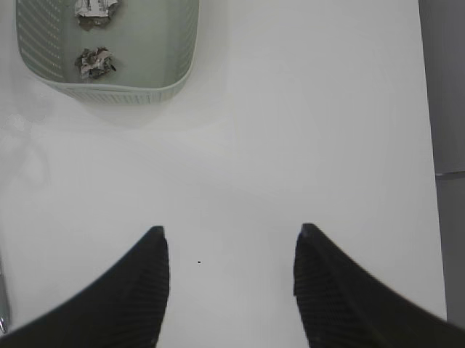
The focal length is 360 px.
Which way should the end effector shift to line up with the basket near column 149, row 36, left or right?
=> Left.
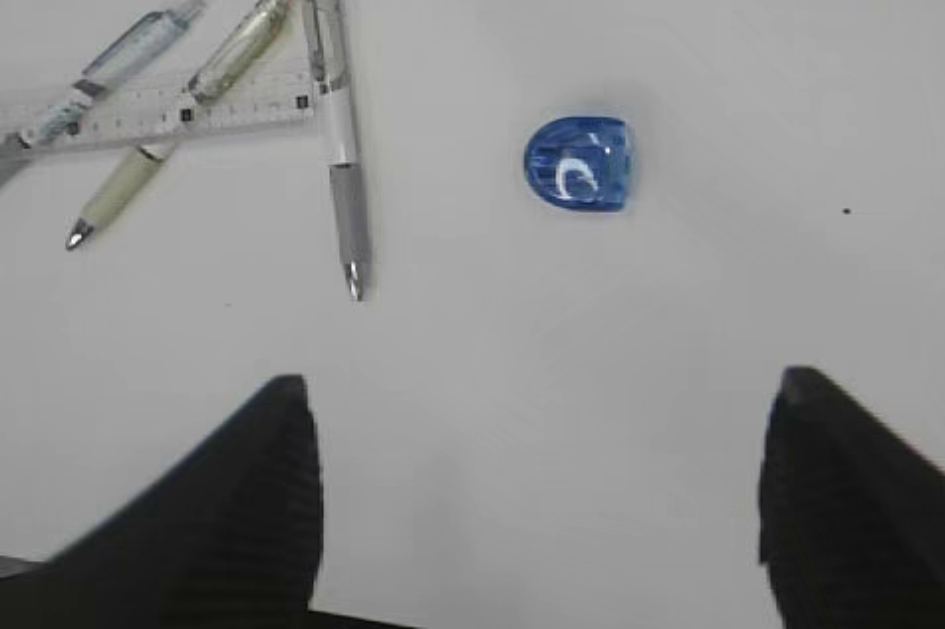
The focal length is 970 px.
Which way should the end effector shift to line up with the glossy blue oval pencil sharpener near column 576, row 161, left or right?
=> Right.
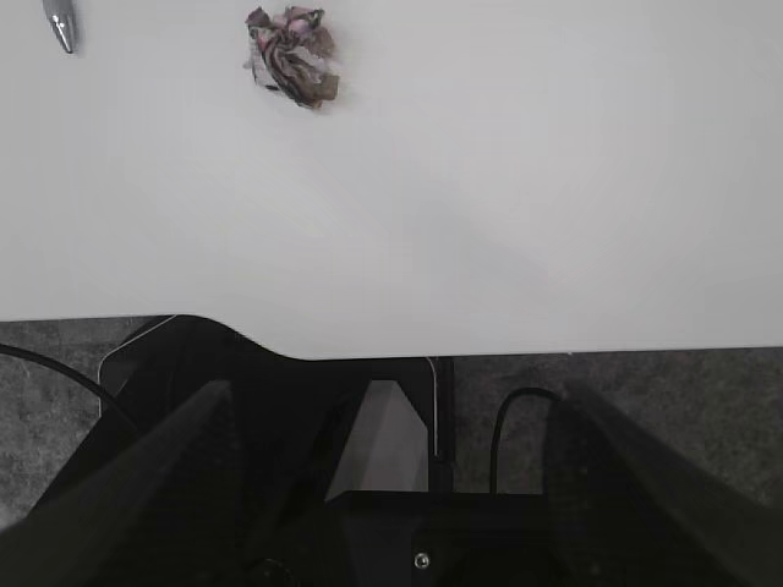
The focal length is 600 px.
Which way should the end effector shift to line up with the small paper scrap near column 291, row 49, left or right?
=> Left.
